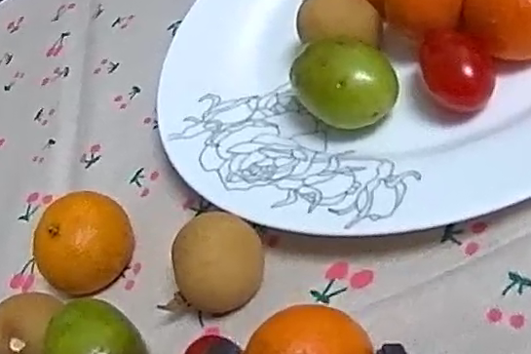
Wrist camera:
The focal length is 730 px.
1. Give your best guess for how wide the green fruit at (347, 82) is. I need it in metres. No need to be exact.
0.03 m
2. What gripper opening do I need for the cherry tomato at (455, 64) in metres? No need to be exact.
0.02 m
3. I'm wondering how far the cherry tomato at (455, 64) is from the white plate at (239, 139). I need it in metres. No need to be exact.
0.08 m
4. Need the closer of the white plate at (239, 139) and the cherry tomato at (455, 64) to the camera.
The cherry tomato
